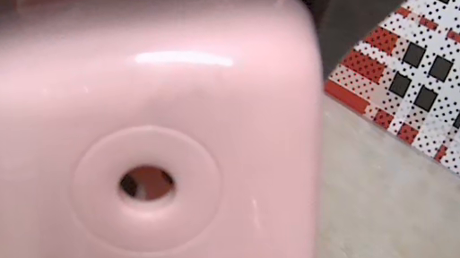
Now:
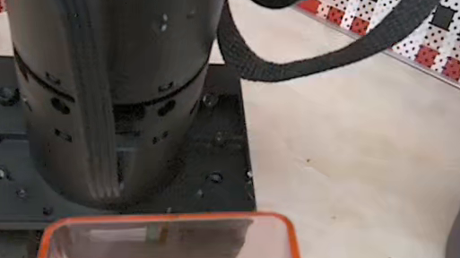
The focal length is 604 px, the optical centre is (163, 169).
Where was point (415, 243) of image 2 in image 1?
out of view
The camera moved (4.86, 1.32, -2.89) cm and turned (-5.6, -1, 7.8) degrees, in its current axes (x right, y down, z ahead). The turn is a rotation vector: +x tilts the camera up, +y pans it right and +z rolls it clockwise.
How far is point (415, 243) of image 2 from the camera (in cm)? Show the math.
In image 1: out of view, so can't triangulate
Depth: about 40.3 cm
